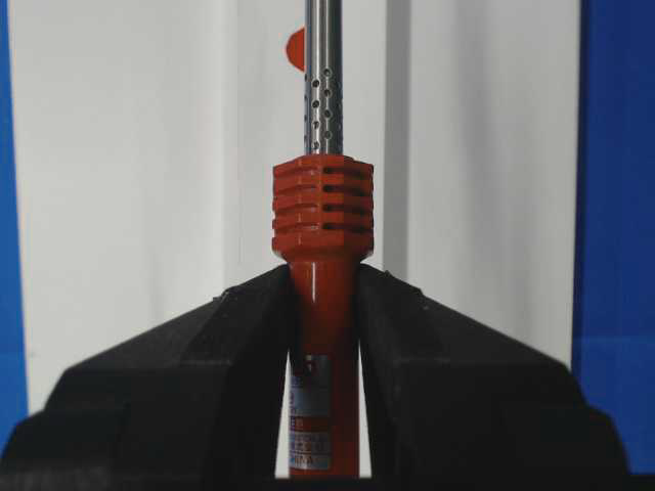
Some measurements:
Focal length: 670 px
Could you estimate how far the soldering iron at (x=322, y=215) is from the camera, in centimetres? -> 14.6
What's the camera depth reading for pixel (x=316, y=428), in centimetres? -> 14.7
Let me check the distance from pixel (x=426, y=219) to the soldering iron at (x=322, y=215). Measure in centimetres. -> 12.7
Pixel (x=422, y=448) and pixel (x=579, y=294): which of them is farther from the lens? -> pixel (x=579, y=294)
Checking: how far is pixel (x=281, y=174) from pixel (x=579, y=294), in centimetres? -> 17.5
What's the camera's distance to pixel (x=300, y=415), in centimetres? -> 14.9
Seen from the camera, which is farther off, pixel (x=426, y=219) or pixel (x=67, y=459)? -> pixel (x=426, y=219)
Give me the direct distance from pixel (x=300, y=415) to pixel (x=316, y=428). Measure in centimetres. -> 0.5
